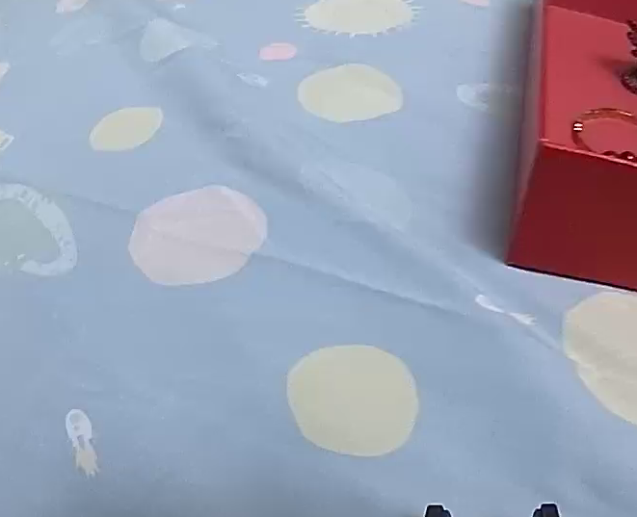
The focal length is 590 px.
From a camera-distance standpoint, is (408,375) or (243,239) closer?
(408,375)

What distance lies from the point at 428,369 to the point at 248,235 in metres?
0.07

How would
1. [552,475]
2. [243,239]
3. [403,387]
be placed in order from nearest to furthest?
[552,475] → [403,387] → [243,239]

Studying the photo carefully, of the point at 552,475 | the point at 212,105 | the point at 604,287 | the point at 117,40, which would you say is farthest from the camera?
the point at 117,40

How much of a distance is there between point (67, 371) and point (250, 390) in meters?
0.06

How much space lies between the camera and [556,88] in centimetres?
25.4

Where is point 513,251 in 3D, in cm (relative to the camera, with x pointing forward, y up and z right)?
(17.3, 0.3, 5.9)

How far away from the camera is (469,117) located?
237 mm

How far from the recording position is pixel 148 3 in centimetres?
34.4

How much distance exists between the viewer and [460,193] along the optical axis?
0.20 metres

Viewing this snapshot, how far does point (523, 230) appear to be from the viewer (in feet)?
0.55

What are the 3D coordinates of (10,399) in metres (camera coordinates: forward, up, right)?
(0.155, -0.035, -0.093)

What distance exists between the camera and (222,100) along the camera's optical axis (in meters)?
0.25

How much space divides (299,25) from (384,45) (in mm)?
52

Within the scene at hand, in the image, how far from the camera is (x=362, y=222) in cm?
19.4

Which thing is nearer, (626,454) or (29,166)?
(626,454)

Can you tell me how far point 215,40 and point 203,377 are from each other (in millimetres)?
206

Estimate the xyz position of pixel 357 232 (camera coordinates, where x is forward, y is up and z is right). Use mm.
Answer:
(191, 8, 12)

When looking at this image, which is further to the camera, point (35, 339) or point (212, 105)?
point (212, 105)

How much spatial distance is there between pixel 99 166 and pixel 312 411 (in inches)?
5.57

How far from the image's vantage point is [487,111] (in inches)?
9.47

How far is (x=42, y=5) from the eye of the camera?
1.244 feet

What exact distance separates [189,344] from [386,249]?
0.219ft
